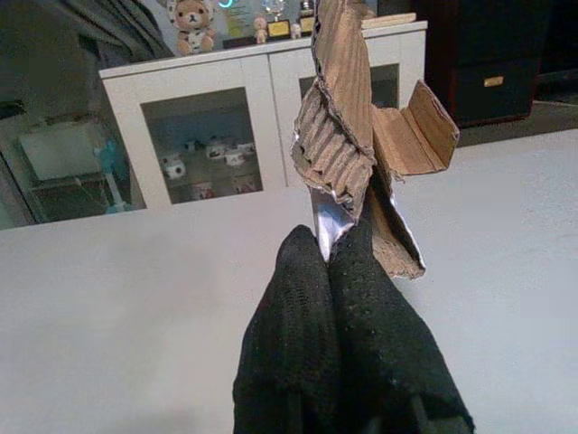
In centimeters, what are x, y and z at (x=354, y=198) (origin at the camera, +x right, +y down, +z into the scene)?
(1.8, -0.5, 10.4)

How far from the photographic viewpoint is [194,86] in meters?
0.847

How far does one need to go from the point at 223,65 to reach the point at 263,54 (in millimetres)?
94

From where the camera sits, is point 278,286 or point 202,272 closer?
point 278,286

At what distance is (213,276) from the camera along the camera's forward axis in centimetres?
31.4

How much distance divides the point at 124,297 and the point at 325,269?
0.907ft

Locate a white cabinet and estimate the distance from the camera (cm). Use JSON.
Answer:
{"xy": [262, 117], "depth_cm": 89.5}

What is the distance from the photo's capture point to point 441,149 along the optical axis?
0.567ft

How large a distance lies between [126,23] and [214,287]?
1.045 meters

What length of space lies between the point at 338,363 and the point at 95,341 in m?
0.261

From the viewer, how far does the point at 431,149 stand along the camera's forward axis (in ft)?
0.580

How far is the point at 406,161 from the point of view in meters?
0.168

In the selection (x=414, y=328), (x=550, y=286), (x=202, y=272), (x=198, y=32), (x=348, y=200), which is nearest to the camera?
(x=414, y=328)

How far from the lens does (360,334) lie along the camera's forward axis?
0.198ft

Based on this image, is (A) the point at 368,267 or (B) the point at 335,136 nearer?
(A) the point at 368,267

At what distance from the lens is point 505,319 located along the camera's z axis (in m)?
0.228

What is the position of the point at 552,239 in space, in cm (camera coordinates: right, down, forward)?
(20.8, 1.9, 29.0)

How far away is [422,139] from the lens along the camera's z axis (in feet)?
0.590
